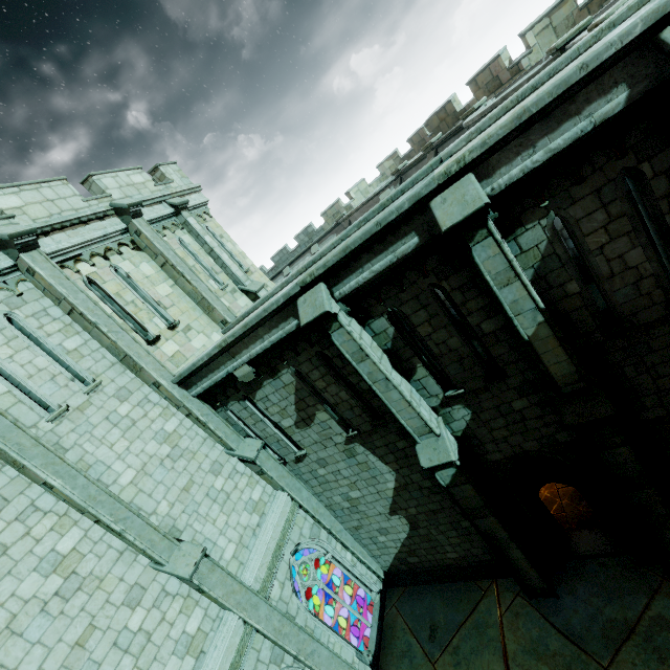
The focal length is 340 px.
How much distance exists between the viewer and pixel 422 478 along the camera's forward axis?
30.7ft

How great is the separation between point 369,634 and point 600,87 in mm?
14841

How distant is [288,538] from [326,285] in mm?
7884

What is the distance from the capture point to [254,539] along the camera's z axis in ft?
30.9

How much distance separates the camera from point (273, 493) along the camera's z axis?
416 inches

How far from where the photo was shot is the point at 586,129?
462cm

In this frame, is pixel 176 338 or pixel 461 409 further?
pixel 176 338

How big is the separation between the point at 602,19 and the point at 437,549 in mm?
13960

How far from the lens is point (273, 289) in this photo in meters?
11.0

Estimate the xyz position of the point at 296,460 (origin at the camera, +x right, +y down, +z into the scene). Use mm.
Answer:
(-1206, 3947, 10570)

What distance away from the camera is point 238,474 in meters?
10.0

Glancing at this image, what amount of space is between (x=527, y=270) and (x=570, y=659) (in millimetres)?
9053

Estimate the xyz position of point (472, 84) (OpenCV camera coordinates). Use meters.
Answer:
(7.55, -13.75, 18.38)

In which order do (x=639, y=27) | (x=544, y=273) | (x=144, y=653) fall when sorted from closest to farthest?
1. (x=639, y=27)
2. (x=544, y=273)
3. (x=144, y=653)

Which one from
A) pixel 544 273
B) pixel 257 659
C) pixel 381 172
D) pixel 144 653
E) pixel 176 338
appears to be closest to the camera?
pixel 544 273

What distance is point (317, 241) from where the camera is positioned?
93.8 ft

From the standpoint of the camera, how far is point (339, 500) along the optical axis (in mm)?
10914

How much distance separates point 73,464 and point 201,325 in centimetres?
588

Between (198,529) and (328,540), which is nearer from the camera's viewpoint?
(198,529)

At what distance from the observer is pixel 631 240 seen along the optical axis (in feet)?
17.6

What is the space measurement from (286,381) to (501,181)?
648 centimetres

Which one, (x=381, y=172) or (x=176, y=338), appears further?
(x=381, y=172)

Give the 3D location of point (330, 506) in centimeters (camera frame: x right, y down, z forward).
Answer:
(-16, 571, 1117)
